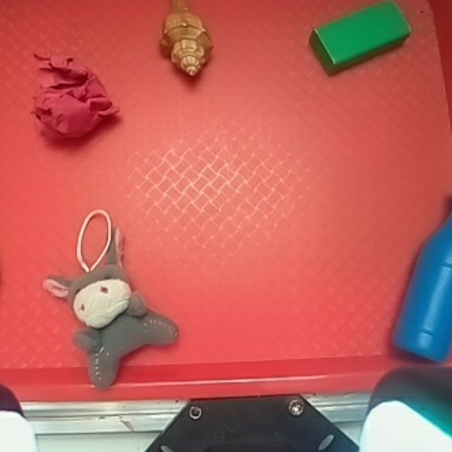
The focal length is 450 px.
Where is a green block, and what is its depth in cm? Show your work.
Location: (359, 34)
Endpoints: (351, 14), (370, 58)
Span in pixels = sqrt((370 - 351)^2 + (58 - 14)^2) = 48 px
Actual span ≈ 3.2 cm
Depth = focal length * actual span / span in pixels = 450 * 3.2 / 48 = 30.0 cm
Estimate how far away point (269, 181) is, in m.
0.295
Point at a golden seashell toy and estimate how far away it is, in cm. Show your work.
Location: (186, 34)
Endpoints: (162, 40), (199, 19)
Span in pixels = sqrt((199 - 162)^2 + (40 - 19)^2) = 43 px
Actual span ≈ 2.8 cm
Depth = focal length * actual span / span in pixels = 450 * 2.8 / 43 = 29.3 cm
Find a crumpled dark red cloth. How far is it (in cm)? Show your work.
Location: (70, 97)
Endpoints: (34, 97), (112, 101)
Span in pixels = sqrt((112 - 34)^2 + (101 - 97)^2) = 78 px
Actual span ≈ 4.8 cm
Depth = focal length * actual span / span in pixels = 450 * 4.8 / 78 = 27.7 cm
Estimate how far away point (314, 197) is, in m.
0.293
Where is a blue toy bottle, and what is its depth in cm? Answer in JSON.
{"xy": [440, 278], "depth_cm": 25.8}
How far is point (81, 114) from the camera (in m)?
0.282
